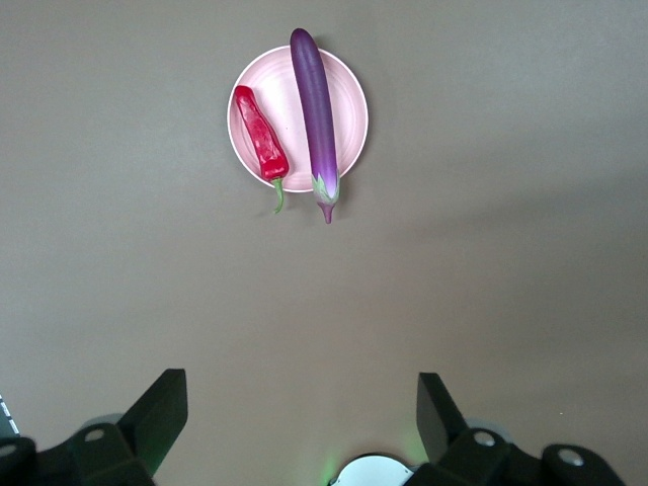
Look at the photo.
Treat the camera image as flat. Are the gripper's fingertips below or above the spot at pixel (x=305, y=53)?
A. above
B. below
B.
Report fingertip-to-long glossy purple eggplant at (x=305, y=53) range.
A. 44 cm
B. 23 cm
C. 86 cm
A.
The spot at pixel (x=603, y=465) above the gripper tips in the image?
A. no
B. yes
A.
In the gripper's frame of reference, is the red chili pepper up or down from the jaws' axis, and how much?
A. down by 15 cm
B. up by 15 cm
B.
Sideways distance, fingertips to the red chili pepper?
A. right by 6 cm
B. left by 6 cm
B.
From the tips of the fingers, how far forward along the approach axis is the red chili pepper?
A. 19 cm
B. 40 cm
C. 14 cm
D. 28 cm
B.
